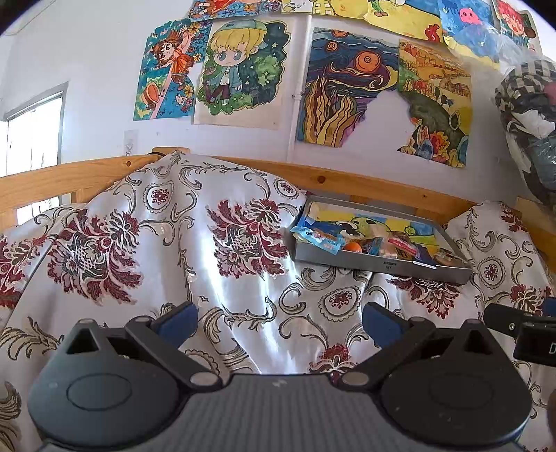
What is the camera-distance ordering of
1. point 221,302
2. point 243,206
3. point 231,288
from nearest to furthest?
point 221,302 → point 231,288 → point 243,206

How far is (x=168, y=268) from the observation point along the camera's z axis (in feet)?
1.160

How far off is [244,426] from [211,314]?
0.255m

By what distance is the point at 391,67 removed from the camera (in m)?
0.574

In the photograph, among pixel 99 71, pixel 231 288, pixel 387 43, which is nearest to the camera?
pixel 231 288

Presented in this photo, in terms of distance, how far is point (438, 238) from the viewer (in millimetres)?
573

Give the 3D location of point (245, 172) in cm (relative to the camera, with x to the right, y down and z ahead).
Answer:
(-7.4, -14.8, 53.7)

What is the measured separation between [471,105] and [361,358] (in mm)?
802

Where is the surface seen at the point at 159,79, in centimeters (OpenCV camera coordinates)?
(-40.4, -54.2, 66.5)

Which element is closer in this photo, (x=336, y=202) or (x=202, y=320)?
(x=202, y=320)

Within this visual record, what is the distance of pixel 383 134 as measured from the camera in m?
0.646

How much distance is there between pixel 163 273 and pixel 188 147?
0.522 metres

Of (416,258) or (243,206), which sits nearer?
(416,258)

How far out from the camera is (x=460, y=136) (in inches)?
23.68

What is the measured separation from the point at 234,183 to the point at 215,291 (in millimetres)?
255

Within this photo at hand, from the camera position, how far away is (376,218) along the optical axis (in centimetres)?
63.7

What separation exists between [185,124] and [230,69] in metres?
0.222

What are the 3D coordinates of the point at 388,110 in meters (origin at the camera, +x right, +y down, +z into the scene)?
(0.308, -0.373, 0.621)

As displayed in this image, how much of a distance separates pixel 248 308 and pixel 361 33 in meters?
0.793

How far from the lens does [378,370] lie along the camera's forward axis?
6.2 centimetres

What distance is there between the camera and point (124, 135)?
0.740 m

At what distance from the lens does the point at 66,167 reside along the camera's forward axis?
0.340 metres

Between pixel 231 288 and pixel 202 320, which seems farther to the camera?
pixel 231 288
